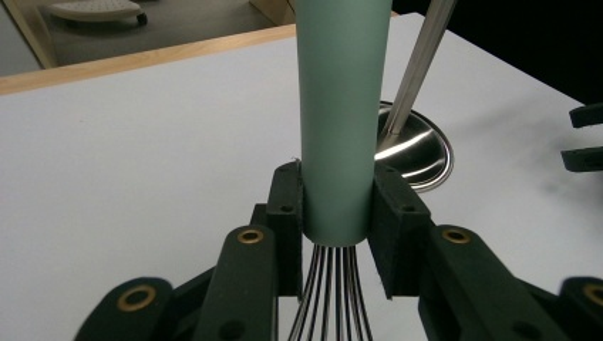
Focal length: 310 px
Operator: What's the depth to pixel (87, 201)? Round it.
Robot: About 26 centimetres.
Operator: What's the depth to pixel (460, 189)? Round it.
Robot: About 32 centimetres.
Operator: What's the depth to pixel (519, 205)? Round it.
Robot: About 31 centimetres.
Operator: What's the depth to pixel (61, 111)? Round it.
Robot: About 33 centimetres.
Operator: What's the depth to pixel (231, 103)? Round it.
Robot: About 37 centimetres.
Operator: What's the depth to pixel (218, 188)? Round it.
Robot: About 29 centimetres.
